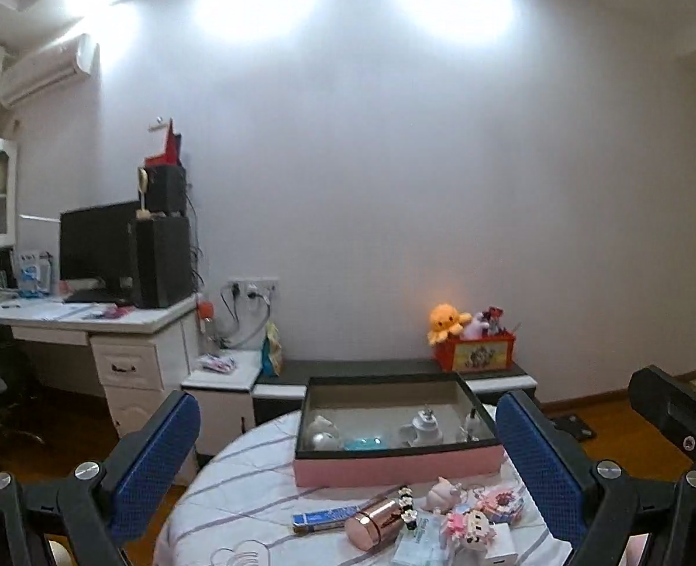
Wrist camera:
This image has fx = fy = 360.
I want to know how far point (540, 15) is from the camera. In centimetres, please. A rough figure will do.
140 centimetres.
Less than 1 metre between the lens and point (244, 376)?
No.
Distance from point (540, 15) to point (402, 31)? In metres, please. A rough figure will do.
0.89 metres.
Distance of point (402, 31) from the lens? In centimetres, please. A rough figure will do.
143 centimetres.
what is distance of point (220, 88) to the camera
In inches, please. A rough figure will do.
57 inches.
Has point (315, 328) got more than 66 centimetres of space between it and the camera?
Yes.
